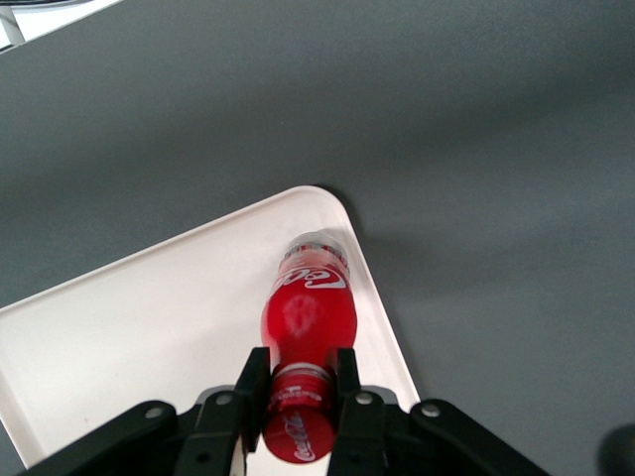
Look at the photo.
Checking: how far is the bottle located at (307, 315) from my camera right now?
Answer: Around 181 mm.
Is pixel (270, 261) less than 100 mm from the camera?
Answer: No.
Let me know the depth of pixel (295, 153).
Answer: Around 313 mm.
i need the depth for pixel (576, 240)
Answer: Around 307 mm.
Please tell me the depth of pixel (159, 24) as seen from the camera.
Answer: Around 305 mm.
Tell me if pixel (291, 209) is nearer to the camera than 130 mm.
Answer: No.
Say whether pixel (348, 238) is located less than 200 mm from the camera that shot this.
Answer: No.
